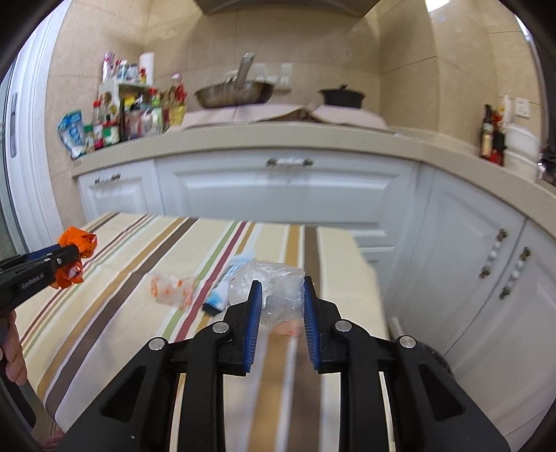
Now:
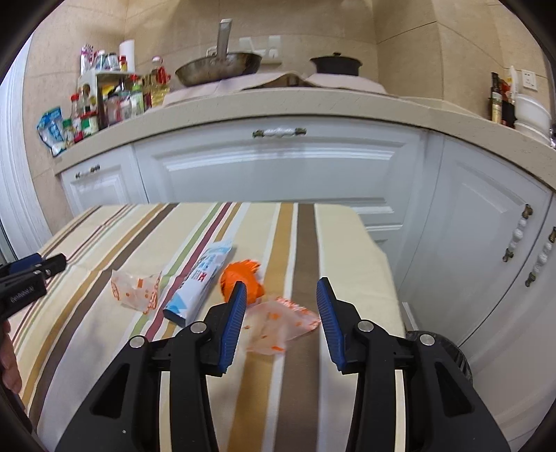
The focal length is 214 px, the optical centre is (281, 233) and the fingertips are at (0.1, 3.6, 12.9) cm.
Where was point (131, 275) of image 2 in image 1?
[171, 276]
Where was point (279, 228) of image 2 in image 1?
[289, 246]
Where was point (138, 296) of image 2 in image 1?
[176, 294]
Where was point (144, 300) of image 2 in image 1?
[181, 297]
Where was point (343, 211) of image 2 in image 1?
[342, 234]
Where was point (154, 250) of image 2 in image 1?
[182, 257]
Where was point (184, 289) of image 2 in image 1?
[219, 289]
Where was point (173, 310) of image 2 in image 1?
[211, 304]
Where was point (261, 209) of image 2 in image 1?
[273, 229]
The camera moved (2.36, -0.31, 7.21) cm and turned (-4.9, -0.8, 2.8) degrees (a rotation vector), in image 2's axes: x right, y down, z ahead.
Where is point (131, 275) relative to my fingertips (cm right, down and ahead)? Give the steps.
Match in image 1: (171, 276)
Lens distortion: too large to triangulate
Depth by eye ≈ 24.0 cm
Right of the camera ≈ -20.7 cm
Down from the camera ≈ 5.7 cm
Offset = (right, down, depth) − fingertips = (-20.7, 5.7, 24.0) − (0.1, 3.6, 12.9) = (-20.8, 2.1, 11.1) cm
Between the fingers? no
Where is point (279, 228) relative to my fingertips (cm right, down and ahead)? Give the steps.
Match in image 1: (289, 246)
Lens distortion: small
Without the rotation = (289, 246) rotated by (4.9, 0.8, -2.8) degrees = (292, 227)
Disparity in x = 292 − 279 = 13 px
Pixels from centre = 292 − 281 = 11 px
Depth = (focal length × move right − pixels from centre × move ahead) / disparity = (214 × 2.36 − 11 × 7.21) / 13 = (505.04 − 79.31) / 13 = 425.73 / 13 = 32.7 cm
Right of the camera = (x − centre x) × depth / focal length = (279 − 281) × 32.7 / 214 = -0.3 cm
Down from the camera = (y − centre y) × depth / focal length = (228 − 233) × 32.7 / 214 = -0.8 cm
Offset = (right, down, depth) − fingertips = (-0.3, -0.8, 32.7) − (0.1, 3.6, 12.9) = (-0.4, -4.4, 19.8) cm
Between the fingers? no
